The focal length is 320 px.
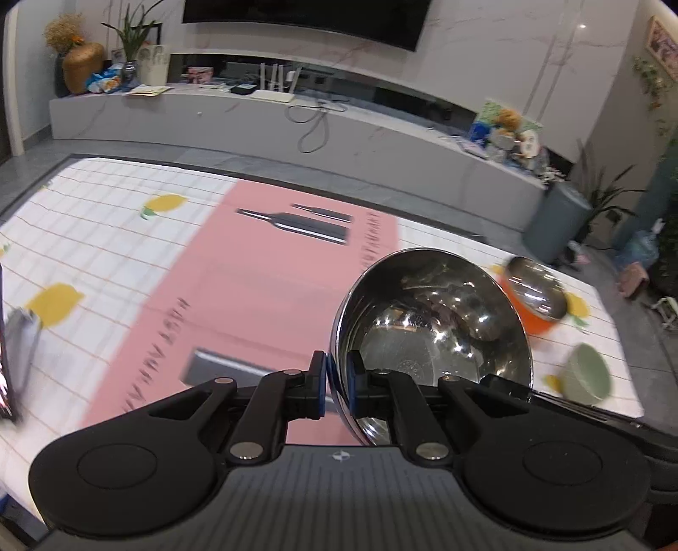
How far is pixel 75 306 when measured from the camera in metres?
0.281

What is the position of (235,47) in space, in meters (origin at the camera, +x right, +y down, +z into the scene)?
(-0.552, -1.242, 1.261)

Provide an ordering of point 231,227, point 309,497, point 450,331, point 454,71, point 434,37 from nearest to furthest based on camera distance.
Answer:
point 309,497
point 450,331
point 231,227
point 434,37
point 454,71

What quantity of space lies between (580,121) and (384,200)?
4.395 ft

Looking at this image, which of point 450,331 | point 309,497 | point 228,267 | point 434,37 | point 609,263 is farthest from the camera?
point 609,263

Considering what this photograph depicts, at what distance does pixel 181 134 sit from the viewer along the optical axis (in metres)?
1.364

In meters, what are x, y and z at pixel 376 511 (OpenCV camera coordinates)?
(0.006, 0.039, 0.043)

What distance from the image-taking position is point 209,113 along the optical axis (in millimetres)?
1294

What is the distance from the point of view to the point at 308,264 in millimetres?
416

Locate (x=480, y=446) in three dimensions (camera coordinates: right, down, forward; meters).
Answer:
(0.031, 0.035, 0.057)

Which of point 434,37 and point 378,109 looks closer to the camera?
point 434,37

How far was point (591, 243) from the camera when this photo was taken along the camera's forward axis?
182.2cm

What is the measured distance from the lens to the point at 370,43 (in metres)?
1.226

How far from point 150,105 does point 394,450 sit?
71.84 inches

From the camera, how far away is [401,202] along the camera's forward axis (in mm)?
1457

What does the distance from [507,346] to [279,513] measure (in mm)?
179

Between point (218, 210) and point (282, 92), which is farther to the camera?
point (282, 92)

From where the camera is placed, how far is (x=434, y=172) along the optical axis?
4.720 feet

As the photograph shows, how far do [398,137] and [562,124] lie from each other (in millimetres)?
1043

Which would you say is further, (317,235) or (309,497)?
(317,235)

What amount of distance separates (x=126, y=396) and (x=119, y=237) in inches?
9.66

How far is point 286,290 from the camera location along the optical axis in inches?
14.87

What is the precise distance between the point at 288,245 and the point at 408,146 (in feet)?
3.823
